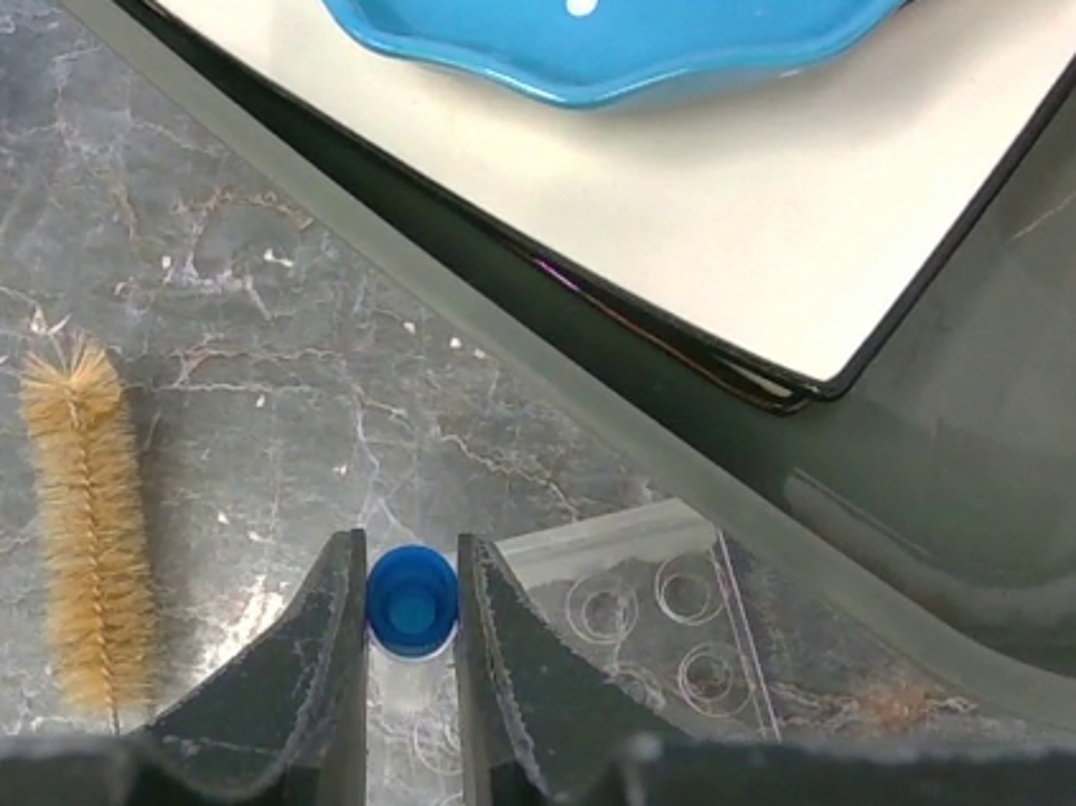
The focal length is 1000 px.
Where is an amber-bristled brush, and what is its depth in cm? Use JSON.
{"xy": [92, 527], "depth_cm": 25.1}
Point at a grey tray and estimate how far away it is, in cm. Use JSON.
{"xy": [1021, 502], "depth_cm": 22.5}
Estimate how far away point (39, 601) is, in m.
0.27
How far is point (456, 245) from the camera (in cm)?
26.4
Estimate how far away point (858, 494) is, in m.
0.23
